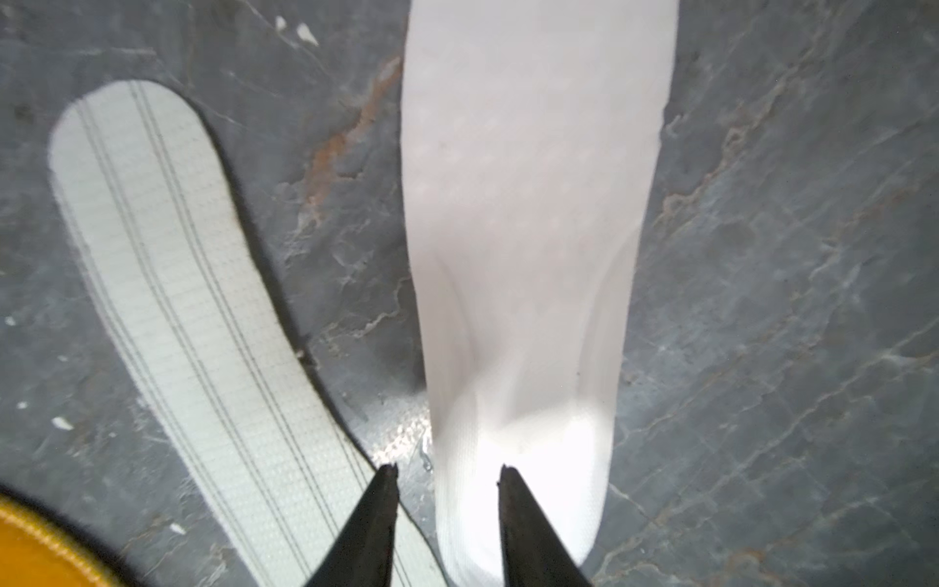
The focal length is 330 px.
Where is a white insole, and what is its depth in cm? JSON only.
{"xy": [533, 101], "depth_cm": 9.5}
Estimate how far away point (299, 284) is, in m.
0.11
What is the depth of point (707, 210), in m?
0.10
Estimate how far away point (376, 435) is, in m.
0.12
